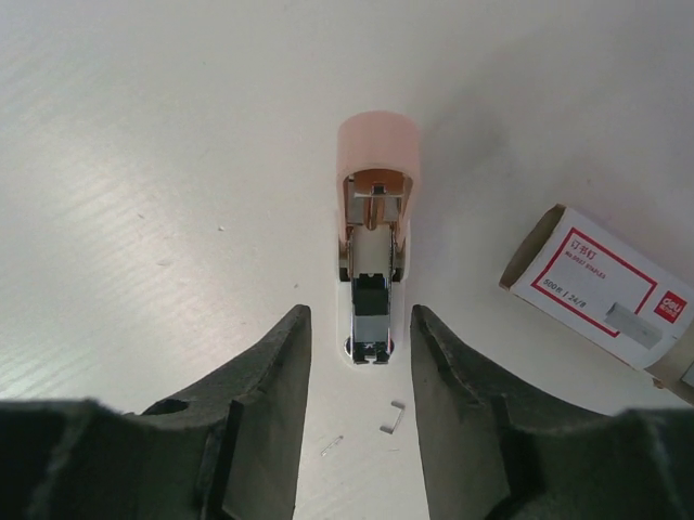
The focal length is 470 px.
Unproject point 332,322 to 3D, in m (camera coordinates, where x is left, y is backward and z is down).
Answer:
(0.006, -0.192, 0.026)

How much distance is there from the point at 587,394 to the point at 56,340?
0.736 ft

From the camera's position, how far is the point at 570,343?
192 millimetres

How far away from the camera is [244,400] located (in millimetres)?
78

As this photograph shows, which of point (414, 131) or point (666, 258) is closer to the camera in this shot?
point (414, 131)

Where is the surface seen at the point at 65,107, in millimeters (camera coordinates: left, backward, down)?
(107, -180, -58)

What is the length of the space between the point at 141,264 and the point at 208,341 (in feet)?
0.13

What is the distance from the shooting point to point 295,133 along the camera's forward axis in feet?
0.59

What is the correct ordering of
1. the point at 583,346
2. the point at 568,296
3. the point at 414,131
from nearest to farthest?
1. the point at 414,131
2. the point at 568,296
3. the point at 583,346

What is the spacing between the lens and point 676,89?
0.17 m

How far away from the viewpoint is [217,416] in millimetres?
68

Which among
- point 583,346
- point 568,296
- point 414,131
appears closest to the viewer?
point 414,131

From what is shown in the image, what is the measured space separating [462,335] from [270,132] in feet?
0.37

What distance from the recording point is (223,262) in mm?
189

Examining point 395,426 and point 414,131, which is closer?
point 414,131

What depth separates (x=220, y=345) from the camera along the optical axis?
0.20 metres

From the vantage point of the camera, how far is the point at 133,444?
40 mm

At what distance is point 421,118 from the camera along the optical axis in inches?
7.00

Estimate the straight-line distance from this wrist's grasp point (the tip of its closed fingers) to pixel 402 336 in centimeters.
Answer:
4.9

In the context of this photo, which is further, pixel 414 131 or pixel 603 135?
pixel 603 135

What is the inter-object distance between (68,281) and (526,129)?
19.2 cm

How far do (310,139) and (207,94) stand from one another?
4.2 cm

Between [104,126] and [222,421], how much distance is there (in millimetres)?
158

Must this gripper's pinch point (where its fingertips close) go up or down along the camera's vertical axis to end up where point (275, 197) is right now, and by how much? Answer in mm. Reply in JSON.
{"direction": "up", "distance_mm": 42}

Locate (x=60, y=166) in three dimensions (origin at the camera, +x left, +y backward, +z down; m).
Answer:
(0.111, -0.184, -0.036)

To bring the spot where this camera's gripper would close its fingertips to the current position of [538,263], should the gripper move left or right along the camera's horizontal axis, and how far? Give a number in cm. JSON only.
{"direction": "right", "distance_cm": 6.6}

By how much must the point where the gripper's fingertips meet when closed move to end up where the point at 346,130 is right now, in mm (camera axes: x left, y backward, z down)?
(4, 31, -50)
